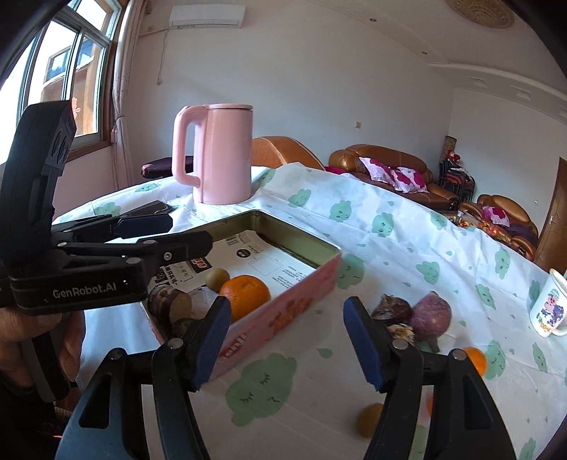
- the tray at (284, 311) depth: 7.0 inches
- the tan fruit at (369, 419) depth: 4.1 inches
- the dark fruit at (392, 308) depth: 7.3 inches
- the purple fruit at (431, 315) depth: 6.5 inches
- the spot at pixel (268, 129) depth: 88.1 inches
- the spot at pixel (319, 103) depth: 89.0 inches
